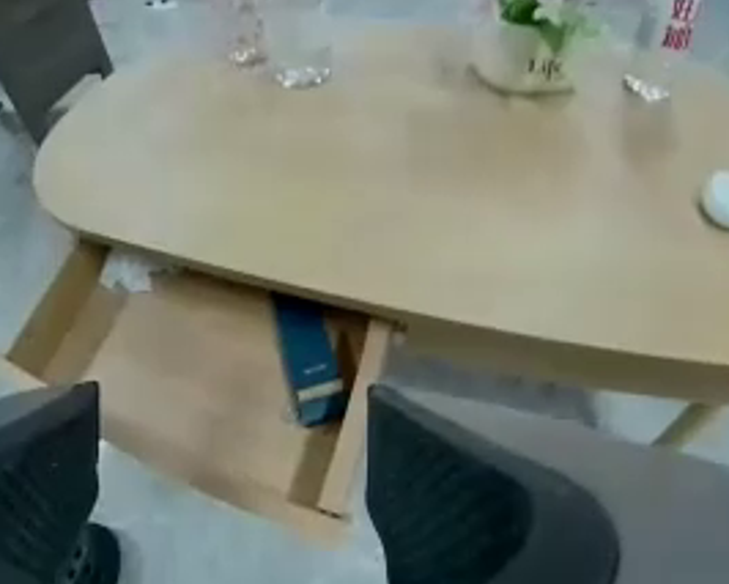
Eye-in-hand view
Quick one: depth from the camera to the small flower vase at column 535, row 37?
37.8 centimetres
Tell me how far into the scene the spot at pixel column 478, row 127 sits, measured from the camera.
41.4 centimetres
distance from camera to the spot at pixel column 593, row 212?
35.1 centimetres
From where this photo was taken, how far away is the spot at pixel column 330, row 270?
31.4 centimetres
